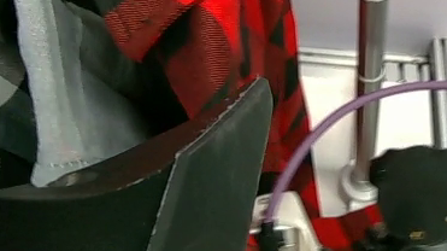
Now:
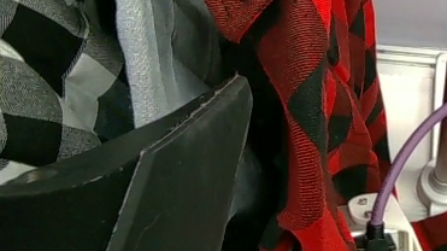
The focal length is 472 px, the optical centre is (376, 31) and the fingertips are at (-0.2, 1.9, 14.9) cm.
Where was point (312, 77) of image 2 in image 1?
[220, 90]
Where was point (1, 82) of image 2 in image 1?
out of view
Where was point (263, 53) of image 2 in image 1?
[169, 69]
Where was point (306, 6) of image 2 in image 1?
[212, 25]
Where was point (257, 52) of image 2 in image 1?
[163, 68]
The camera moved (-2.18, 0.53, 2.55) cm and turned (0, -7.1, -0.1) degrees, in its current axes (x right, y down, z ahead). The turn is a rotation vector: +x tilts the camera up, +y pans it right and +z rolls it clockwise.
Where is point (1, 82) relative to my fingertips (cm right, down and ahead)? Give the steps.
Same point in image 1: out of view, so can't triangulate
Depth ≈ 18.6 cm
Right of the camera ≈ -15.0 cm
Down from the camera ≈ 2.1 cm
Offset = (right, down, depth) - fingertips = (-15.0, 2.1, 18.6) - (-0.2, 1.9, 14.9) = (-14.8, 0.2, 3.7) cm
If I closed now, would that point be between the fingertips? no
